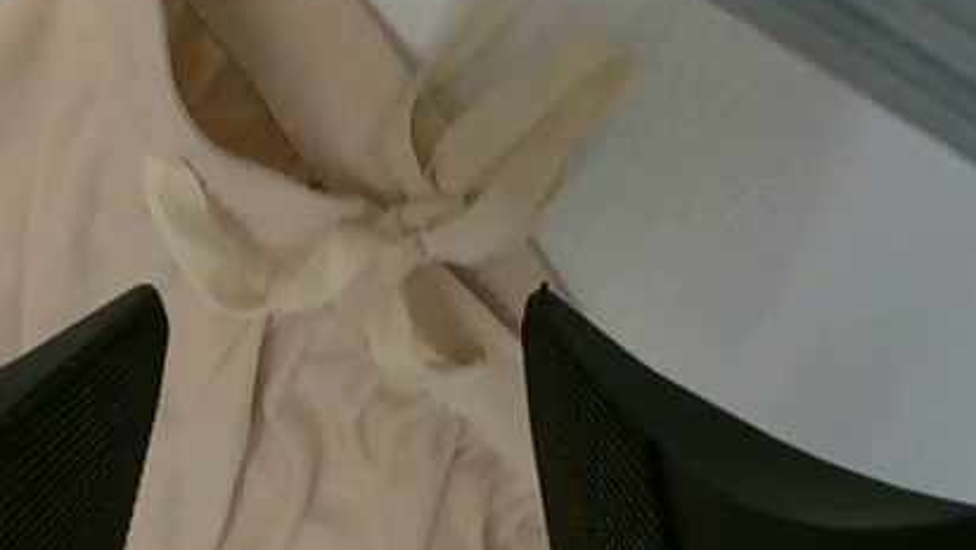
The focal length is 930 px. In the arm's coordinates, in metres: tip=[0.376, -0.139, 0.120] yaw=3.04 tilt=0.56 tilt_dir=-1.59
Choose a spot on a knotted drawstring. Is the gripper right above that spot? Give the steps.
Knotted drawstring: pixel (482, 188)
Going straight down, the gripper lands at: (377, 147)
Offset right in the image ≈ 0.027 m
Offset up in the image ≈ -0.005 m
Image right, in the arm's axes = (cos(yaw), sin(yaw)) = (cos(3.04), sin(3.04)) = (-0.995, 0.101)
Image up, in the arm's axes = (-sin(yaw), cos(yaw)) = (-0.101, -0.995)
Move = offset right × image right + offset up × image up = 0.027 × (-0.995, 0.101) + (-0.005) × (-0.101, -0.995) = (-0.026, 0.008) m
Target = tip + move = (0.376, -0.139) + (-0.026, 0.008) = (0.350, -0.131) m
Distance to move = √((-0.026)² + 0.008²) = 0.027 m
Lined up (within 0.02 m)? 0.027 ≥ 0.02, so no
